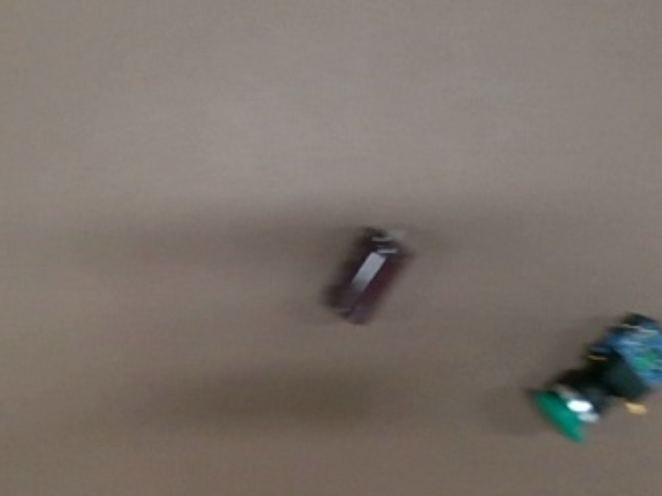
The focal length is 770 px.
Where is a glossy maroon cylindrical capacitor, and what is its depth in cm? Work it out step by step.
Pixel: (378, 255)
Edges: (339, 315), (392, 234)
Size in the image = √((392 - 339)² + (315 - 234)²) = 97 px
Real size ≈ 5.4 cm
Distance = focal length · real size / size in the image = 770 · 5.4 / 97 = 42.9 cm
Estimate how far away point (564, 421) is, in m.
0.436
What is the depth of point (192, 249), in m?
0.455
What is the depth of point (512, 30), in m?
0.414
